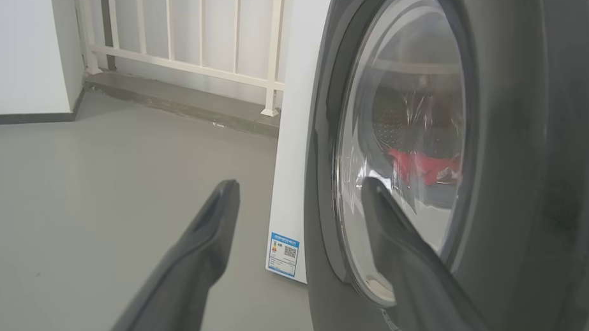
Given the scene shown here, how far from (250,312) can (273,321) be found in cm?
5.3

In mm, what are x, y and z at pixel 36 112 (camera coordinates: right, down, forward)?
(-1200, -246, 1425)

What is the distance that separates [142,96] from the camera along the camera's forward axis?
1645 millimetres

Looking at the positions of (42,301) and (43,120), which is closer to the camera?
(42,301)

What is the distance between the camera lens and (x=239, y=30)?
141.5 centimetres

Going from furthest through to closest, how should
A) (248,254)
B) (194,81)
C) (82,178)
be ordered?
(194,81) → (82,178) → (248,254)

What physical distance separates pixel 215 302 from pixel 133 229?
0.34 m

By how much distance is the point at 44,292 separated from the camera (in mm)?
644

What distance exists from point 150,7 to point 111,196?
1.03 metres

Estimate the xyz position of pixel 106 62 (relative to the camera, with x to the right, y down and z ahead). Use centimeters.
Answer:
(-107.1, -58.6, 175.9)

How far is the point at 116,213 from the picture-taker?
911 millimetres

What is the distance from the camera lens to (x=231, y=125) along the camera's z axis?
1551 mm

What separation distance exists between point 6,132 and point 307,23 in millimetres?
1517

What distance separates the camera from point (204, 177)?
1137mm

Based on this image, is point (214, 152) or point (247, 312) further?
point (214, 152)

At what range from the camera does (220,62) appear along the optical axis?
1.54 meters

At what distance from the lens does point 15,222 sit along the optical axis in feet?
2.71

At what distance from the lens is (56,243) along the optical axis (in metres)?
0.78

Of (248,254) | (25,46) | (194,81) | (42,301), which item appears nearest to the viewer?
(42,301)

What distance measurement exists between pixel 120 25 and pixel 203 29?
525 mm

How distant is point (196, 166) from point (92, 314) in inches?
26.15

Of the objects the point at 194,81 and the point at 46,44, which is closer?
the point at 46,44

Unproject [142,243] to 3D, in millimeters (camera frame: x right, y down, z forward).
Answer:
(-393, 205, 810)
